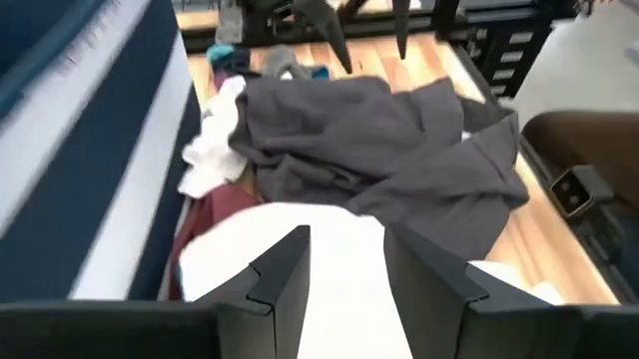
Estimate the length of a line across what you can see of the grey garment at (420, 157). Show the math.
True size ≈ 37.3 cm
Edge pixels: (238, 104), (526, 189)
Size in pixels = √((526 - 238)² + (189 - 104)²) = 300 px
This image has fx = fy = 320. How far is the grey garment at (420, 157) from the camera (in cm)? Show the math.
Distance from the camera = focal length × true size / size in pixels = 320 × 37.3 / 300 = 39.8 cm
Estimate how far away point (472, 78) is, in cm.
55.4
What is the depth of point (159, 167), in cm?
29.8
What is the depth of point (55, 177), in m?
0.17
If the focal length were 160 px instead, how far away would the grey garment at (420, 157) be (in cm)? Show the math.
Distance from the camera = focal length × true size / size in pixels = 160 × 37.3 / 300 = 19.9 cm
